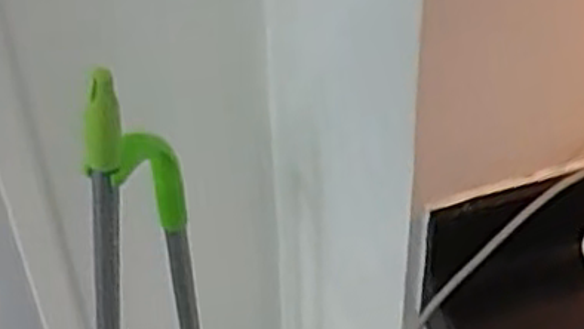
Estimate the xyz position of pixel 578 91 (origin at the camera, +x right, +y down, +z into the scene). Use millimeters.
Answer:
(174, -44, 595)

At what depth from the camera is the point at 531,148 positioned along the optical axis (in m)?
0.609

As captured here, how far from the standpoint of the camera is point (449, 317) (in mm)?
663

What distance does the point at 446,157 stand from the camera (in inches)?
23.29

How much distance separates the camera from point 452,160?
59.4 centimetres

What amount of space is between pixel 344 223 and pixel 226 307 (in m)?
0.236

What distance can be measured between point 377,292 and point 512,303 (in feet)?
1.485

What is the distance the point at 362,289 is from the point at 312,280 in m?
0.058

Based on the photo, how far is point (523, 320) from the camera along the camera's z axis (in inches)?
25.66

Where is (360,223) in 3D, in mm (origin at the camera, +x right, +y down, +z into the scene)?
(72, 61, 1024)

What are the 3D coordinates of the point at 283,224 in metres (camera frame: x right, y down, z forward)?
(-0.008, 0.064, 1.051)

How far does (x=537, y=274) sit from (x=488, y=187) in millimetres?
73

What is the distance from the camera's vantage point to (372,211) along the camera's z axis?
100.4 centimetres

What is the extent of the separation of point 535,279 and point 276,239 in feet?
1.533

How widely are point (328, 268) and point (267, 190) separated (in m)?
0.134

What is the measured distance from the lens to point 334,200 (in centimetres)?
99.9

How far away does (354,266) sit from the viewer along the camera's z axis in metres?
1.070

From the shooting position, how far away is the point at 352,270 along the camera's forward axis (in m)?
1.080
